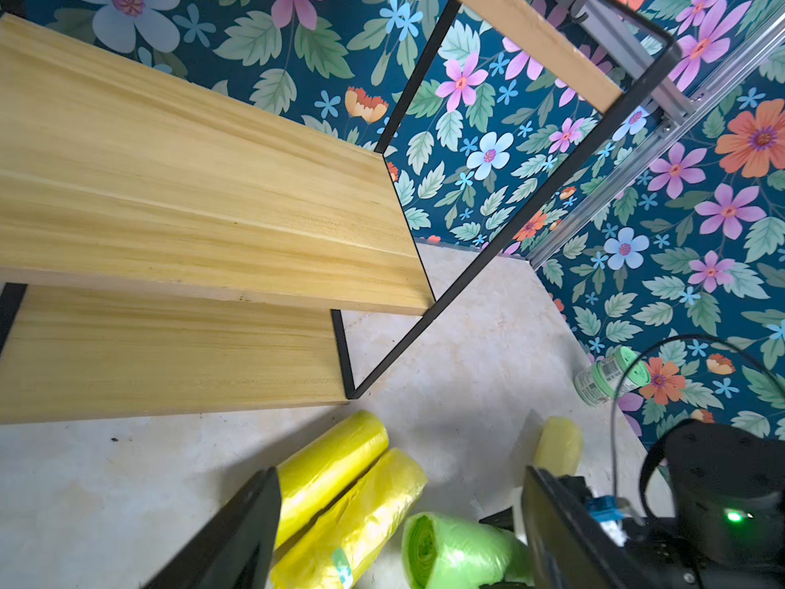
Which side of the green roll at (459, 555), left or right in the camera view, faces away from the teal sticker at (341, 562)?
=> right
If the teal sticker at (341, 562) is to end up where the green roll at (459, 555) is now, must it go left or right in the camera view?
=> right
